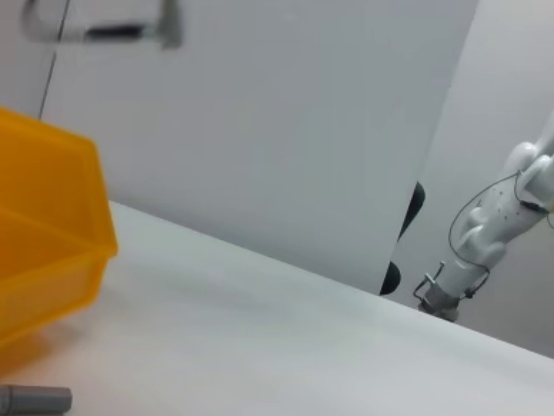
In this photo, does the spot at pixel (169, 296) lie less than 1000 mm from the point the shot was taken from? yes
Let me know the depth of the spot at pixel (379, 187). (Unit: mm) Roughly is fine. 890
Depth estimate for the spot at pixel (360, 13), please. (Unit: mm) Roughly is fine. 864
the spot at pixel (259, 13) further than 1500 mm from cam no
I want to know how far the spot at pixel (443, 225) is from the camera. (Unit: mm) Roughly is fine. 2562
